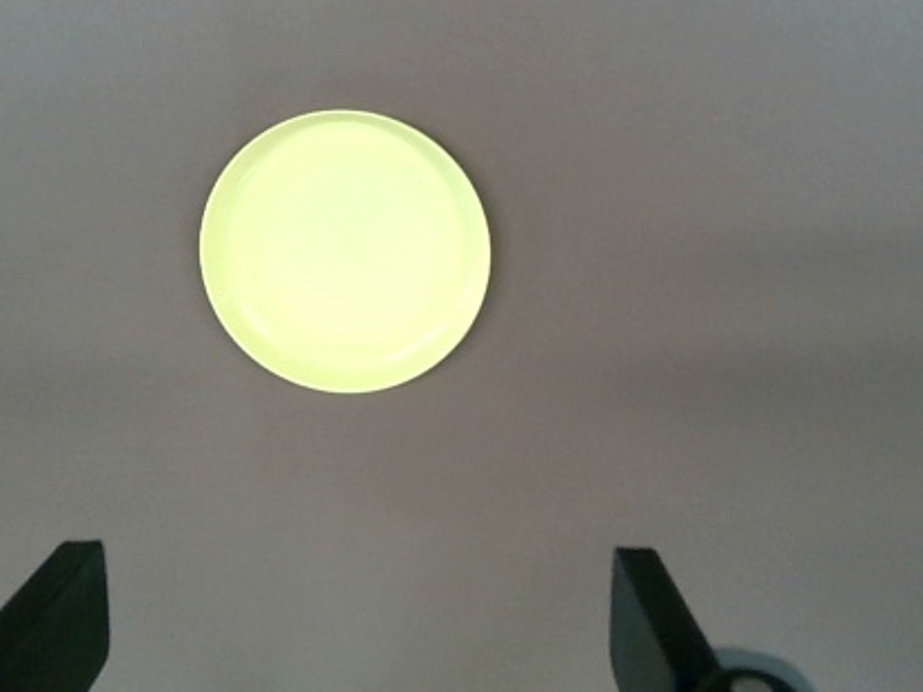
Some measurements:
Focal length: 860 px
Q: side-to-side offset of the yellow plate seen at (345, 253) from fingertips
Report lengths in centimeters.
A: 4 centimeters left.
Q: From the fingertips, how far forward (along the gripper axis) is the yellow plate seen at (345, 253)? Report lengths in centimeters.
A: Around 40 centimeters.
